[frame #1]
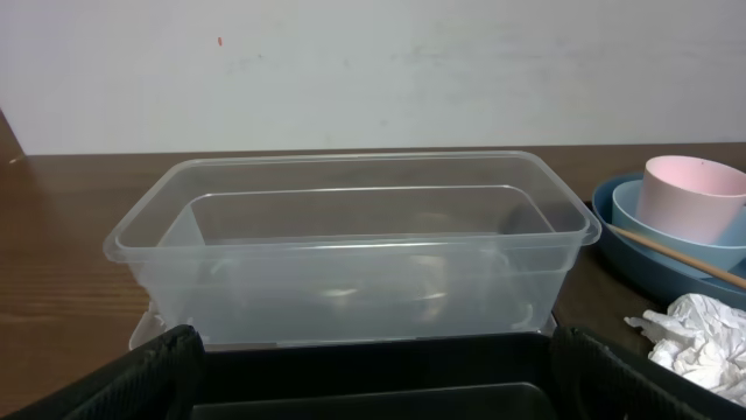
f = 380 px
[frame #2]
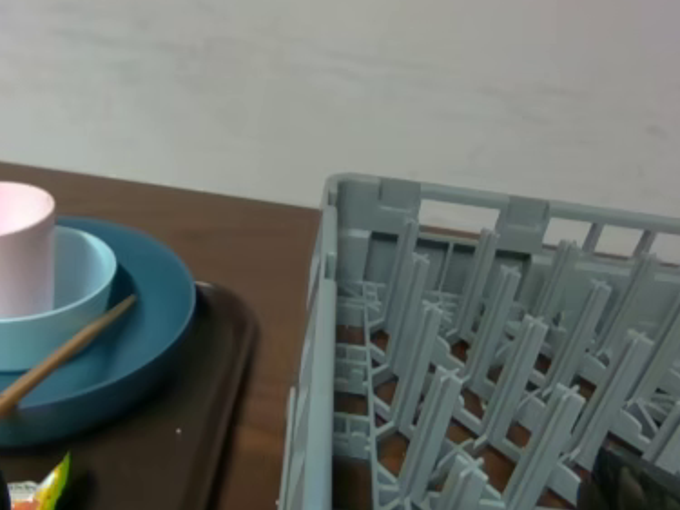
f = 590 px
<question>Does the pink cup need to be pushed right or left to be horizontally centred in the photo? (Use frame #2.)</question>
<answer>right</answer>
